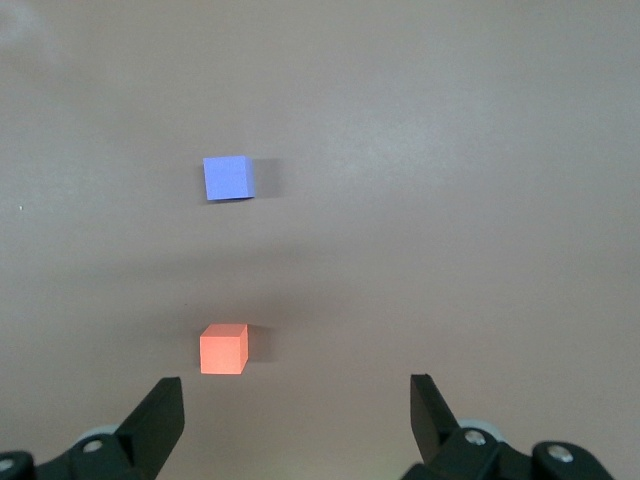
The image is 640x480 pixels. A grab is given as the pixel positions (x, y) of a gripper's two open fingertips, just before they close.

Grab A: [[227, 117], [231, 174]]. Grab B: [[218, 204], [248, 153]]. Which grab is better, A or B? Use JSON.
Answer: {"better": "B", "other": "finger_hits_object"}

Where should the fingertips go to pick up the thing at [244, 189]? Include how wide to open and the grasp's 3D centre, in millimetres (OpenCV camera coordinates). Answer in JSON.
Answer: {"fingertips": [[225, 154], [236, 202]], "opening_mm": 72, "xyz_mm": [-137, -94, 580]}

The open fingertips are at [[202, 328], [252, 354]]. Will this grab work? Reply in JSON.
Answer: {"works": true}

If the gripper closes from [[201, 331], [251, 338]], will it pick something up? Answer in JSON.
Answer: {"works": true}

